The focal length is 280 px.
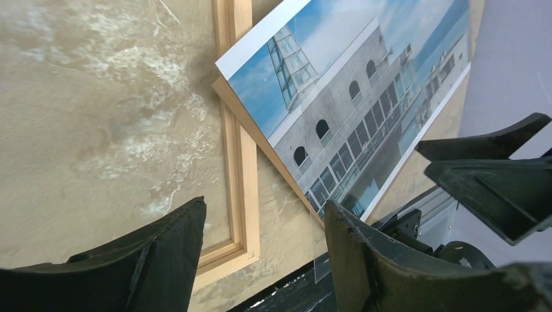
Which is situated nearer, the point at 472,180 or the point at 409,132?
the point at 472,180

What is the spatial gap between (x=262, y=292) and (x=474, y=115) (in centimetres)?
55.8

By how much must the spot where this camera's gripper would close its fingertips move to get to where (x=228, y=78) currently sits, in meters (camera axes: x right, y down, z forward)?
(-0.028, -0.080, 0.044)

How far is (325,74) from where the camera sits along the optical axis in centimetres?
26.6

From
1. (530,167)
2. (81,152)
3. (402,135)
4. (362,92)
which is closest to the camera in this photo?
(81,152)

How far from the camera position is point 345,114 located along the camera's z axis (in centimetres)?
30.4

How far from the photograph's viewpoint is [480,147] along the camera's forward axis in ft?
0.953

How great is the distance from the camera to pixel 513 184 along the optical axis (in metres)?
0.207

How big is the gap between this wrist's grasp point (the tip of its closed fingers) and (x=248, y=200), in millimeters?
95

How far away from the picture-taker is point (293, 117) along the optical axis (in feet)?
0.813

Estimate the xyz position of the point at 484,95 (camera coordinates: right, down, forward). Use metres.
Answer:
(0.412, -0.128, 0.557)

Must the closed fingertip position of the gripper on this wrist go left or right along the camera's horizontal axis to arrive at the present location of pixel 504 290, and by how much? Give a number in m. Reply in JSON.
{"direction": "right", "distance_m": 0.038}

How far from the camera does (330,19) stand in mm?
256

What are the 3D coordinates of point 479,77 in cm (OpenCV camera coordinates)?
(40.0, -16.3, 55.6)

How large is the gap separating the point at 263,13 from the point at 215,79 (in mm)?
65

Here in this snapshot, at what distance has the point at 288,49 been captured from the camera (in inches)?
8.87

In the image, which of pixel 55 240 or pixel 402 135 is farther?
pixel 402 135

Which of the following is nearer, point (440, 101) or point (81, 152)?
point (81, 152)

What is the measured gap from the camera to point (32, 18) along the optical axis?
0.475 ft

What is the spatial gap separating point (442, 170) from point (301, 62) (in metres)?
0.147

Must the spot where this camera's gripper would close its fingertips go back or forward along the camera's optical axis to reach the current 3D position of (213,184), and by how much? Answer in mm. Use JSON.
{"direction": "forward", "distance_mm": 90}

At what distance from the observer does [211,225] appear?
248 mm

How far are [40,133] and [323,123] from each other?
22.0 cm

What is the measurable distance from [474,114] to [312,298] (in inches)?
19.77

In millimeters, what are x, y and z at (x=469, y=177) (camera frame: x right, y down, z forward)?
(149, 15, 219)

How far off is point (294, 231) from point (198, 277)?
124mm

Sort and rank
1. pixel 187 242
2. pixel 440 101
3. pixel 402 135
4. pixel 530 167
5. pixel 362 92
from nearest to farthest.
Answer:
pixel 187 242 → pixel 530 167 → pixel 362 92 → pixel 402 135 → pixel 440 101
